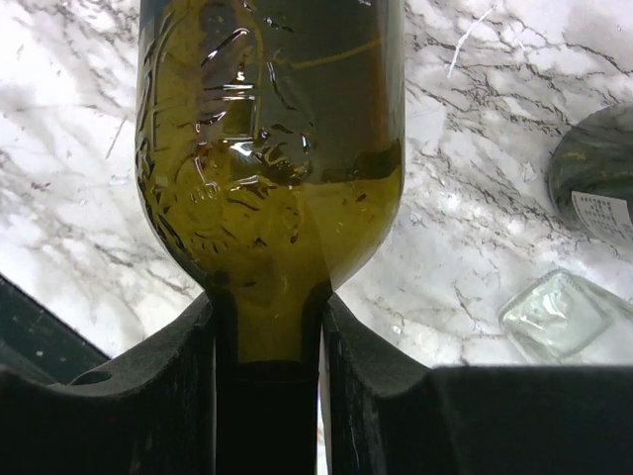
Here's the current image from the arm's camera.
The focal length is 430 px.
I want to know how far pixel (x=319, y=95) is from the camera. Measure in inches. 3.7 in
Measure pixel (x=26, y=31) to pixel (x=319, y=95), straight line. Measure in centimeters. 27.1 cm
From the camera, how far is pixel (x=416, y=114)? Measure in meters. 0.256 m
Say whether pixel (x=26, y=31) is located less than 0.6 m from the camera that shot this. Yes
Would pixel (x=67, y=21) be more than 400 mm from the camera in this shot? No
